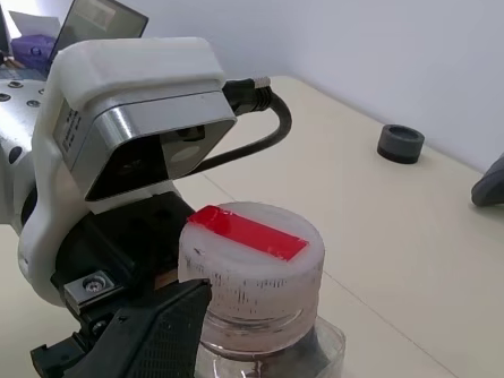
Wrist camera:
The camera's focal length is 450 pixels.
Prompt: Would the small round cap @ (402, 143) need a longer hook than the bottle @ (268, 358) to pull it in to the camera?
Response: yes

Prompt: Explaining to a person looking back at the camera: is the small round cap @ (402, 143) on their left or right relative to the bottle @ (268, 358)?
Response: left

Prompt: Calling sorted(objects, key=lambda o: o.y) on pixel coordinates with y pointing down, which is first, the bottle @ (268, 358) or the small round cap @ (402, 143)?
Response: the small round cap

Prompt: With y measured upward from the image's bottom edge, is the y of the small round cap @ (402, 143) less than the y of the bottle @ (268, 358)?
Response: no

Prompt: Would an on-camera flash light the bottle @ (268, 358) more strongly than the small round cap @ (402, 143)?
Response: yes

